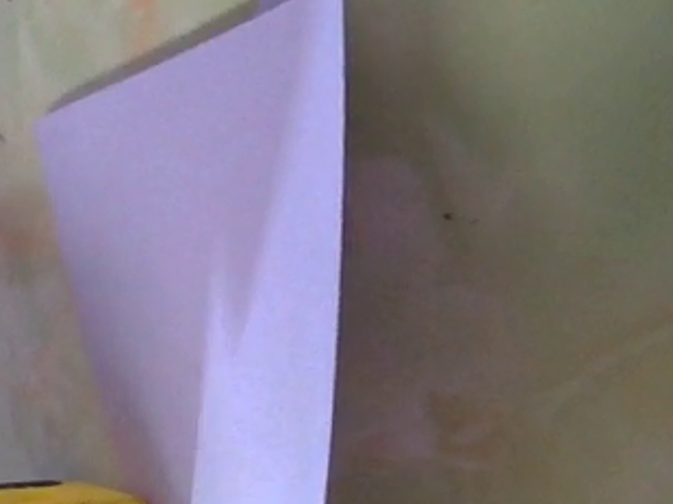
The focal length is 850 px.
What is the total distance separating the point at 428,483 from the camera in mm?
102

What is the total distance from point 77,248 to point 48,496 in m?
0.05

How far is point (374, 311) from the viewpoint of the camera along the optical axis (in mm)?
104

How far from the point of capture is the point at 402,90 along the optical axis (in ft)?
0.31

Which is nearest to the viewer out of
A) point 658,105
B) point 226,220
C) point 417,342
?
point 658,105

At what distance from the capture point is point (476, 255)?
0.296 feet

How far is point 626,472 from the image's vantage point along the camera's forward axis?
0.268 ft

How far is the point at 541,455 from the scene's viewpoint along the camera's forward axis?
0.292ft

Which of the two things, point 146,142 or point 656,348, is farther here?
point 146,142

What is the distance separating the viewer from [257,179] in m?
0.11

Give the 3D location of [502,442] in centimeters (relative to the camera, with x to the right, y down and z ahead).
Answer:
(1.8, 2.1, 9.3)

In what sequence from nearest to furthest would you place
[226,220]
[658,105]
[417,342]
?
[658,105] → [417,342] → [226,220]

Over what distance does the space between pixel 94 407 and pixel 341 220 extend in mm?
90

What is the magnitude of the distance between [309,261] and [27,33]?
8.6cm

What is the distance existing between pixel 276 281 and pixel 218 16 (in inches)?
1.44

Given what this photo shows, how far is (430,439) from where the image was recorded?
101 mm

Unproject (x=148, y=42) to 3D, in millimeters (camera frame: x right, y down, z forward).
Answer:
(-29, -32, 129)

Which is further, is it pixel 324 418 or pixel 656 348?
pixel 324 418

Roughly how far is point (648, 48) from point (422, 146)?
0.03 metres

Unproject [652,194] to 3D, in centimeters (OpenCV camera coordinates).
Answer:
(2.7, -0.5, 7.5)

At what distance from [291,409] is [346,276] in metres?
0.02

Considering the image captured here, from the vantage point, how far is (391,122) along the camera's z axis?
3.76 inches
